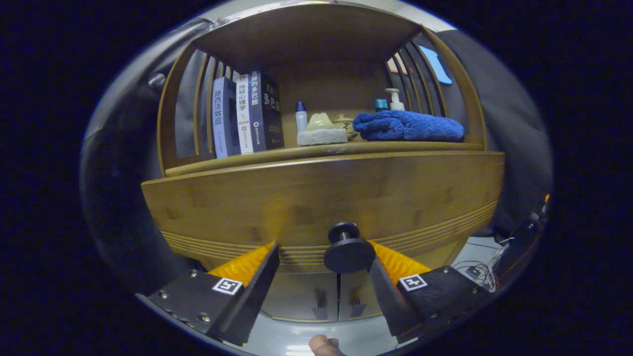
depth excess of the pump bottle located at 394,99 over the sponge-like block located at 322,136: 0.167 metres
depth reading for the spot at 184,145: 0.230 metres
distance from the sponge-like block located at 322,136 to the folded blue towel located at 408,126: 0.118 metres
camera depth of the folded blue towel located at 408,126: 0.178 metres
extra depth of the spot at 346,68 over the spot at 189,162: 0.185 metres
